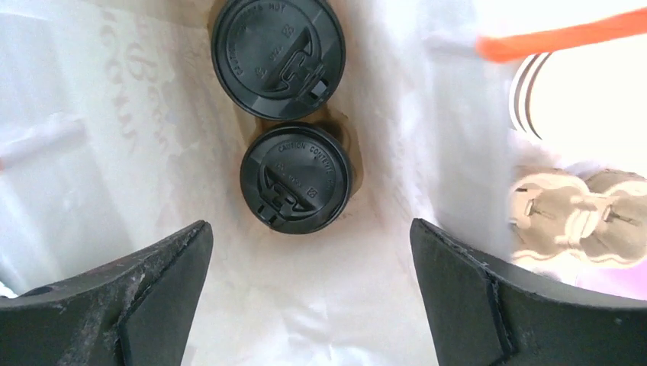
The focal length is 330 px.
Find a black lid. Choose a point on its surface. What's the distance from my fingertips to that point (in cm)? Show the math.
Where the fingertips would meet: pixel (314, 230), depth ≈ 14.9 cm
Black lid: pixel (277, 40), depth ≈ 21.2 cm
Forward = object depth − fingertip depth = 21.2 − 14.9 = 6.3 cm
Right of the fingertips ≈ -2.6 cm
Down from the fingertips ≈ -11.4 cm
Distance = √(forward² + right² + down²) = √(6.3² + (-2.6)² + (-11.4)²) = 13.3 cm
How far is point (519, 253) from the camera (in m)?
0.355
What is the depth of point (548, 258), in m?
0.359
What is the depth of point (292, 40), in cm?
21.2
